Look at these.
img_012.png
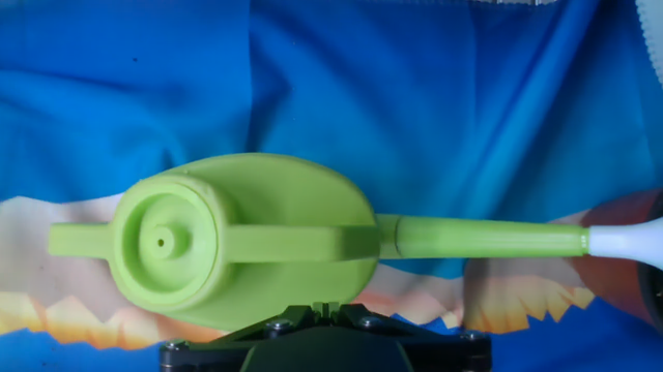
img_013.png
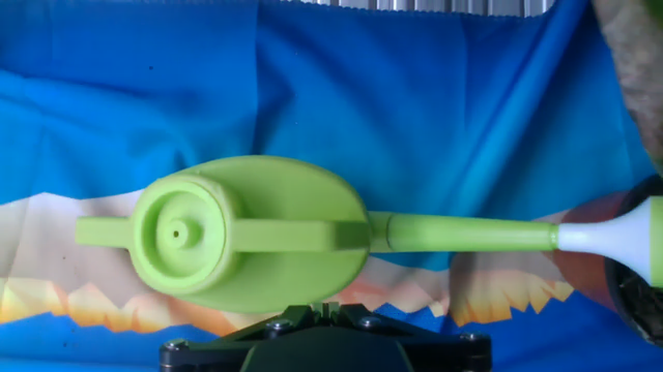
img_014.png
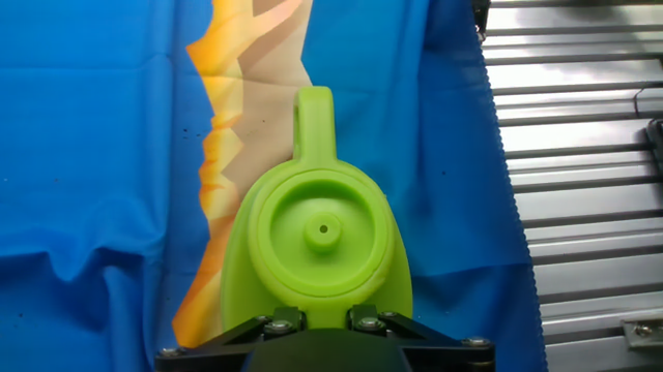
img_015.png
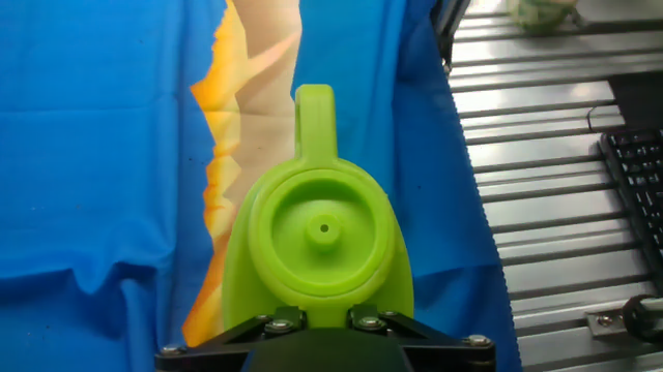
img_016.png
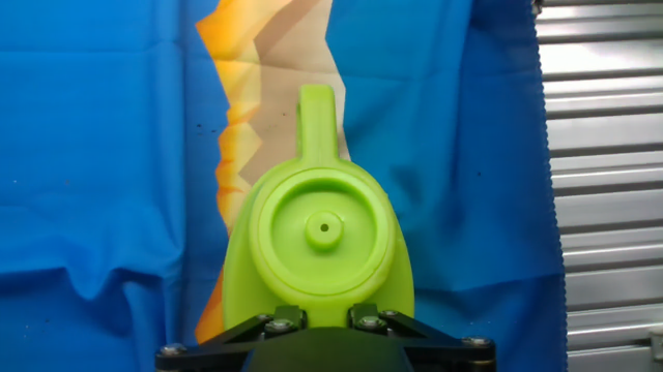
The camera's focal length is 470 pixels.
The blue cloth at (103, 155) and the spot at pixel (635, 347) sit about 0.556 m from each other.
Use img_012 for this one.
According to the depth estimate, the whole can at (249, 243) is 0.256 m from the camera.
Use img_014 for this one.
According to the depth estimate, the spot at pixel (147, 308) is 0.417 m from the camera.
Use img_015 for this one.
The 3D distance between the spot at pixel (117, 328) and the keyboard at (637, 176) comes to 0.631 m.
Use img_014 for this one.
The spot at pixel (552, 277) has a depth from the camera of 0.492 m.
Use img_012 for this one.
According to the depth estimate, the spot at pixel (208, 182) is 0.270 m from the camera.
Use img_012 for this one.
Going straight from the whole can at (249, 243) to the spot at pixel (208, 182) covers 0.044 m.
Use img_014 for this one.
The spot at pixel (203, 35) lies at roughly 0.528 m from the camera.
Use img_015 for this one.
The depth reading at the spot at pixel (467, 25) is 0.668 m.
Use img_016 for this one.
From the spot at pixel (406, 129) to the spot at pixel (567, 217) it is 0.187 m.
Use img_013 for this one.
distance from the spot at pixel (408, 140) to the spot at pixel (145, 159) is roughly 0.219 m
